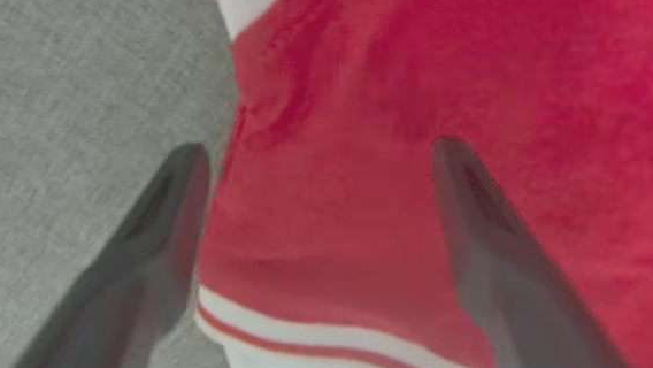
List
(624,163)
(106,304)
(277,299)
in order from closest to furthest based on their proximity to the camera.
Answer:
1. (106,304)
2. (624,163)
3. (277,299)

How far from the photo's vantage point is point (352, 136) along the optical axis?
11.9 cm

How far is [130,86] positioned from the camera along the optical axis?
4.91 inches

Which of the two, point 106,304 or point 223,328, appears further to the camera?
point 223,328

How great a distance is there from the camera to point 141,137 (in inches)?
5.13

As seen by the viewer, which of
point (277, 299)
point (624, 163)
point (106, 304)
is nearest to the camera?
point (106, 304)

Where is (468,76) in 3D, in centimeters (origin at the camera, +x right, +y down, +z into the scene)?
(2.8, -2.2, 11.2)

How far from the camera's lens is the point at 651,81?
4.21 inches

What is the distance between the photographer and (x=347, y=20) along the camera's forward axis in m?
0.109

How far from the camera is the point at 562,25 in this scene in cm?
10.5

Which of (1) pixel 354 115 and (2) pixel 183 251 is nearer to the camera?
(2) pixel 183 251

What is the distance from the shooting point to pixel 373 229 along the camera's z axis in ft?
0.412

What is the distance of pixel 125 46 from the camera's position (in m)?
0.120

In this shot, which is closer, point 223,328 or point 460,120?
point 460,120

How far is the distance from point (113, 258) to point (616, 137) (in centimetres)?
9.6

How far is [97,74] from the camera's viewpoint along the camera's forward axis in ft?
0.410

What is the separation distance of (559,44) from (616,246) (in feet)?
0.149

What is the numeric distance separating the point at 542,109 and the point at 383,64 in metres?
0.034

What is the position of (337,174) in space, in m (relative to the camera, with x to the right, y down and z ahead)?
(0.002, -0.002, 0.122)

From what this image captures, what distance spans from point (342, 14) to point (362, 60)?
0.033 feet

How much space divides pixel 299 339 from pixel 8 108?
87 mm

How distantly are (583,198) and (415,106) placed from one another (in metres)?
0.040

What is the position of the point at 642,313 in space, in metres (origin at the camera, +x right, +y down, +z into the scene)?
(0.069, 0.028, 0.124)
